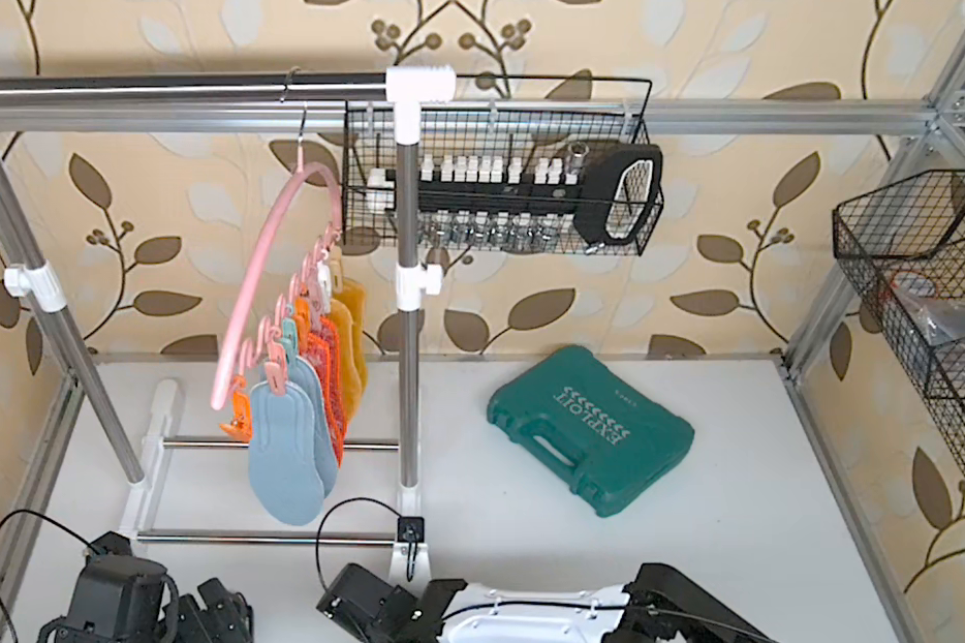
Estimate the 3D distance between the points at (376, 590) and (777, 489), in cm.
65.1
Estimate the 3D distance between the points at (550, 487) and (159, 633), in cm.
63.8
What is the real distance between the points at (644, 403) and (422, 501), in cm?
36.8
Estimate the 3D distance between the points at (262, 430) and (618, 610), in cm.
38.9
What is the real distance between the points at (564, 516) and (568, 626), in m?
0.491
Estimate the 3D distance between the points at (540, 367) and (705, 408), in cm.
28.1
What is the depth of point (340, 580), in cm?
73.4
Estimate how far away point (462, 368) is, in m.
1.225
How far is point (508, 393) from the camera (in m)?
1.124
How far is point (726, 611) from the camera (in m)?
0.547
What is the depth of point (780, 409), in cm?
117.3
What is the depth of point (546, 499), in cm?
106.2
